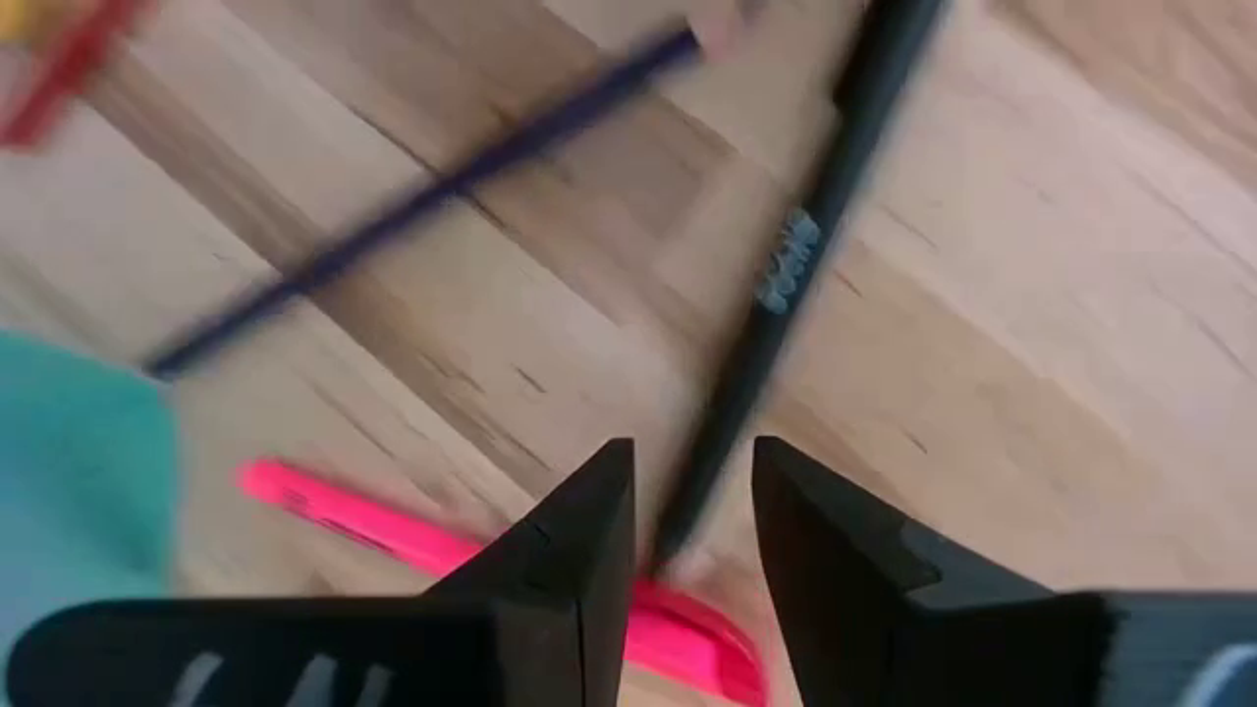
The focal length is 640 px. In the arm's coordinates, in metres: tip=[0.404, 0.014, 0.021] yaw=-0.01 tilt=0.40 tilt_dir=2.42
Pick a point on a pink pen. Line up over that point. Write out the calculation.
Pink pen: pixel (688, 645)
Spot straight below the gripper: (726, 434)
Error right in the image ≈ -0.006 m
Error up in the image ≈ -0.043 m
Image right, in the arm's axes = (cos(yaw), sin(yaw)) = (cos(-0.01), sin(-0.01)) = (1.000, -0.010)
Image up, in the arm's axes = (-sin(yaw), cos(yaw)) = (0.010, 1.000)
Move = error right · image right + error up · image up = -0.006 · (1.000, -0.010) + (-0.043) · (0.010, 1.000) = (-0.006, -0.043) m
Target = tip + move = (0.404, 0.014) + (-0.006, -0.043) = (0.398, -0.029) m
Distance to move = √((-0.006)² + (-0.043)²) = 0.043 m
Lined up already (within 0.02 m)? 0.043 ≥ 0.02, so no
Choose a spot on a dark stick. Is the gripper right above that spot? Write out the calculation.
Dark stick: pixel (674, 48)
Spot straight below the gripper: (726, 434)
Error right in the image ≈ -0.012 m
Error up in the image ≈ 0.078 m
Image right, in the arm's axes = (cos(yaw), sin(yaw)) = (cos(-0.01), sin(-0.01)) = (1.000, -0.010)
Image up, in the arm's axes = (-sin(yaw), cos(yaw)) = (0.010, 1.000)
Move = error right · image right + error up · image up = -0.012 · (1.000, -0.010) + 0.078 · (0.010, 1.000) = (-0.011, 0.078) m
Target = tip + move = (0.404, 0.014) + (-0.011, 0.078) = (0.393, 0.092) m
Distance to move = √((-0.011)² + 0.078²) = 0.079 m
Lined up (within 0.02 m)? 0.079 ≥ 0.02, so no
